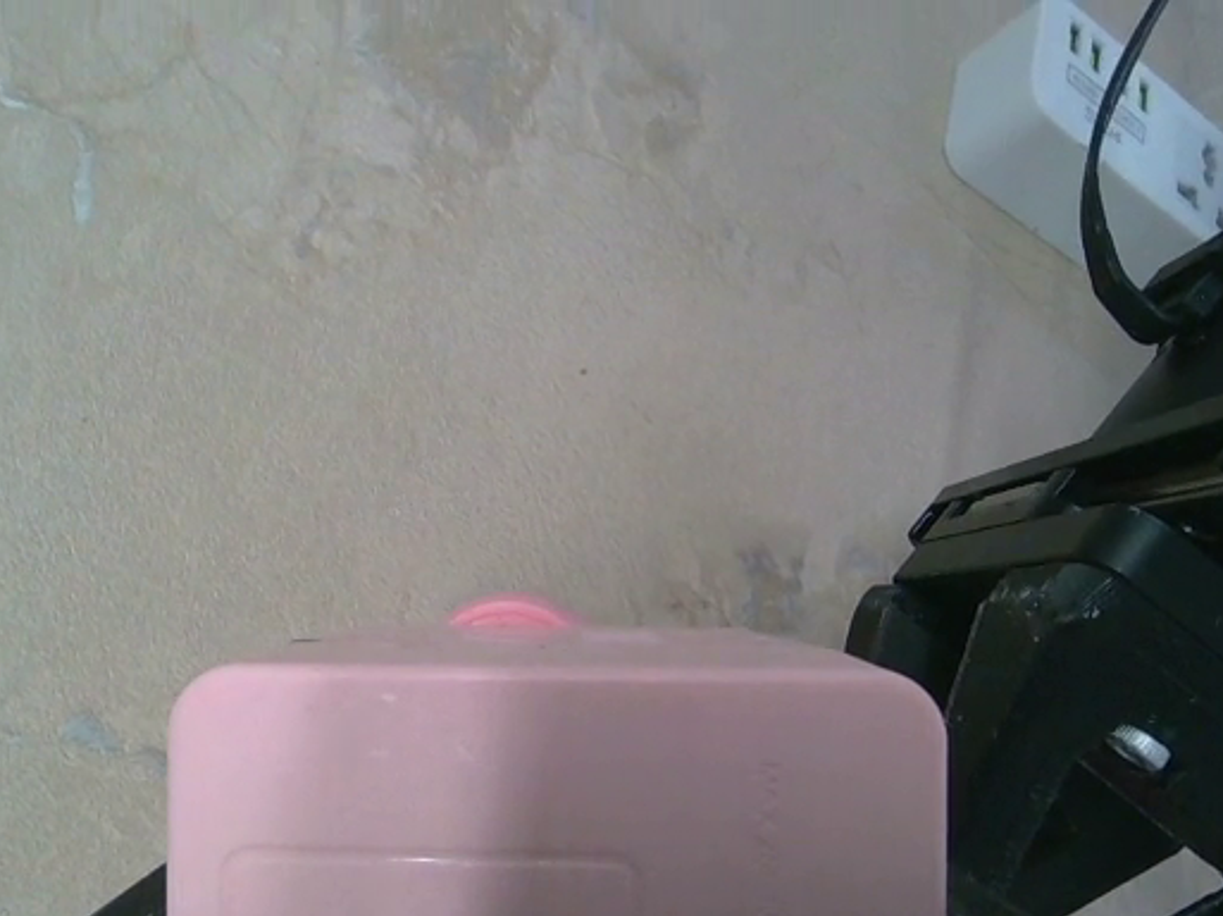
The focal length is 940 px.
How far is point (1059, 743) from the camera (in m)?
0.117
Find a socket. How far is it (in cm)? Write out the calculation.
Location: (492, 876)
Opposite edges: (170, 884), (942, 884)
Apparent size = 942 - 170 = 772 px
Physical size: about 5.8 cm
Distance from the camera = focal length * physical size / apparent size = 940 * 5.8 / 772 = 7.1 cm
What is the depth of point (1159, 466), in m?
0.124
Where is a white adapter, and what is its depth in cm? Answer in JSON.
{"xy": [1176, 180], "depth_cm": 28.0}
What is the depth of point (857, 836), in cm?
6.9
